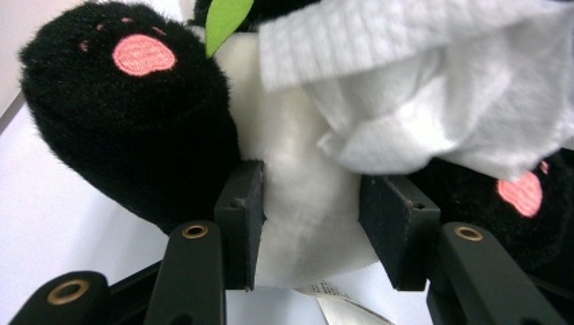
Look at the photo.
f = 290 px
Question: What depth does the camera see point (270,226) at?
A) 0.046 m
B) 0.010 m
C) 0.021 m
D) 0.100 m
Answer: D)

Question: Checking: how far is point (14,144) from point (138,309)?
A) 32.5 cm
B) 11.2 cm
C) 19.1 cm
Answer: C)

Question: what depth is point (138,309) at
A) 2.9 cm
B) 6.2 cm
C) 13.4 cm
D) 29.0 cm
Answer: B)

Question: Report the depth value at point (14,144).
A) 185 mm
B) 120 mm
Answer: A)

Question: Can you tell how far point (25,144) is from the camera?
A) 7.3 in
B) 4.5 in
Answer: A)

